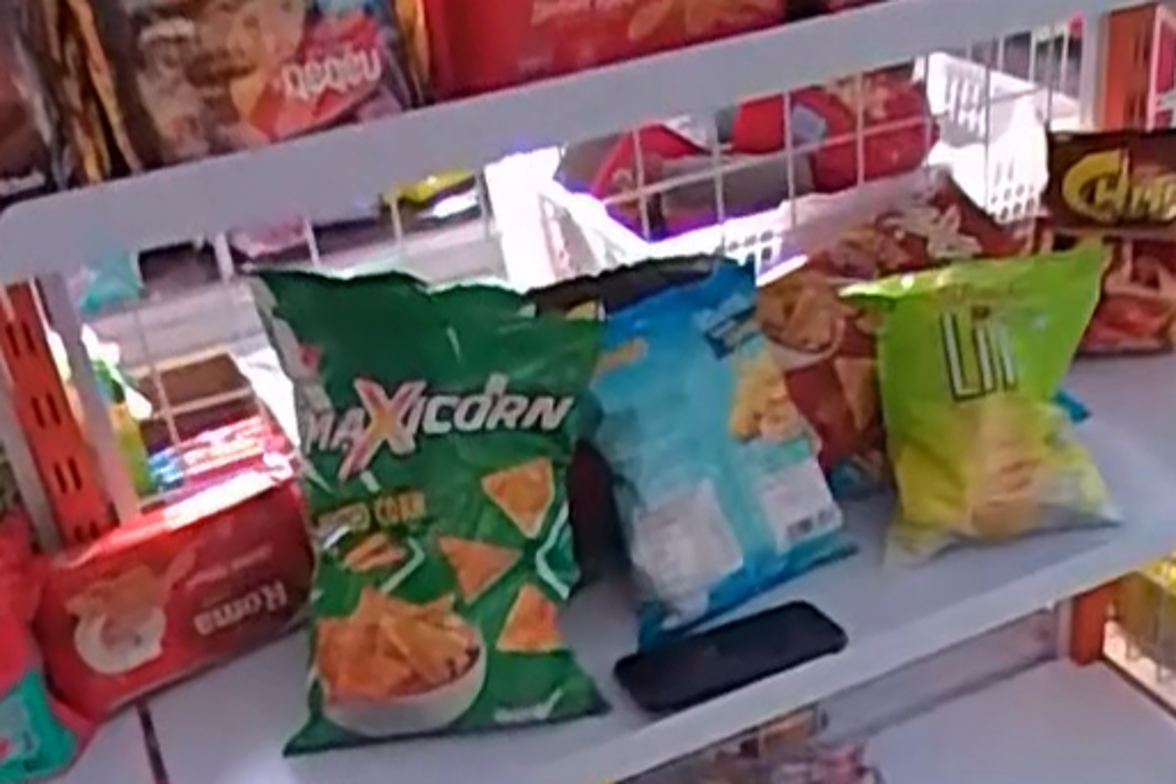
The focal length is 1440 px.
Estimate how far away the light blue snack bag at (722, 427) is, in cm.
99.1
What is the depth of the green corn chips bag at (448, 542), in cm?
90.1
